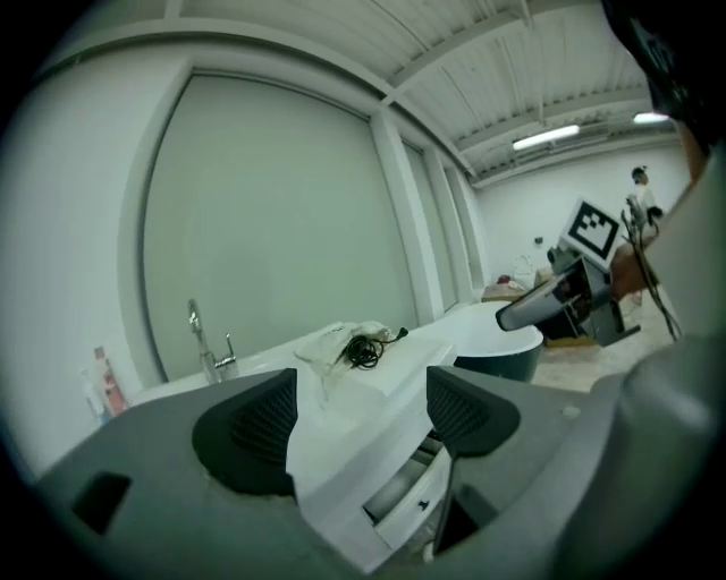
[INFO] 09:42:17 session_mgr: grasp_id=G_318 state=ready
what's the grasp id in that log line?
It's G_318.
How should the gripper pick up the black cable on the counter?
Pinch the whole coiled bundle gently and lift slowly so it doesn't snag or unravel.
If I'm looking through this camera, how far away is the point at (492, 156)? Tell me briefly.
Looking through the camera, the point at (492, 156) is about 95.9 inches away.
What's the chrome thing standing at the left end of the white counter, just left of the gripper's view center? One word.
Faucet
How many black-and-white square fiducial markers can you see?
There is one visible marker.
